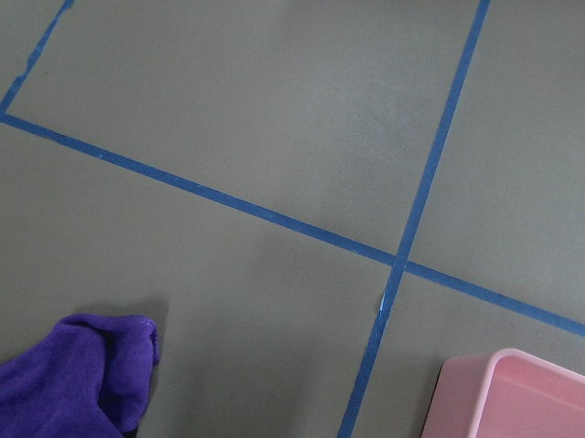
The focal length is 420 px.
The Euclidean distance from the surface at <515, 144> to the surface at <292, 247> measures 23 centimeters.
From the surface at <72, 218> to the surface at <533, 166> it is 42 centimeters.
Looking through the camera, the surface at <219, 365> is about 34 centimeters away.
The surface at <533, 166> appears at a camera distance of 39 centimeters.
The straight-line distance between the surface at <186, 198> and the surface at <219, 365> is 15 centimeters.
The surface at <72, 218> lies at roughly 37 centimeters from the camera.
